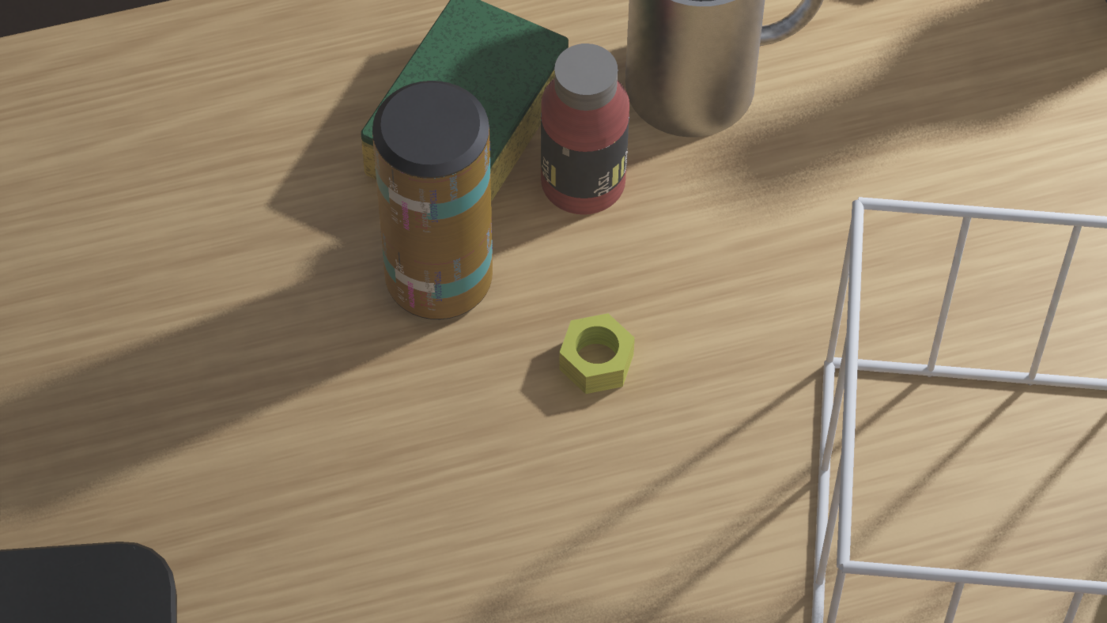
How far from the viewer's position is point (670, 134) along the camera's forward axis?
144.7 centimetres

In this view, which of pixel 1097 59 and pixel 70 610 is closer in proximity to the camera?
pixel 70 610

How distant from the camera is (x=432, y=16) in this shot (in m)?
1.485

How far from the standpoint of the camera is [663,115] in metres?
1.436

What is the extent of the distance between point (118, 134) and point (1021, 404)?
0.472 meters

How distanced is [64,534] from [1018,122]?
0.522m

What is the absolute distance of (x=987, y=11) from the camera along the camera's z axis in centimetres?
148.8

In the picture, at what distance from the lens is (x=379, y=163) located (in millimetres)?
1294

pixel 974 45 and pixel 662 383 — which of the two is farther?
pixel 974 45

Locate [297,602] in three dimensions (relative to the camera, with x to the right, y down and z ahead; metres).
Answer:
(-0.118, 0.134, 1.313)

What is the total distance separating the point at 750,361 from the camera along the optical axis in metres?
1.380

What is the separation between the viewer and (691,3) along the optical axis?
135.3cm

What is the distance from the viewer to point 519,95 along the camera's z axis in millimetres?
1414

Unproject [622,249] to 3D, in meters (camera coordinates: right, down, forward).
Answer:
(0.034, -0.031, 1.412)

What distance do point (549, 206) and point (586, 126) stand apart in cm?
7.5

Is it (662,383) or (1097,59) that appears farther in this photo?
(1097,59)

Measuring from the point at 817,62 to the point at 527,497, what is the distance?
29.3 centimetres
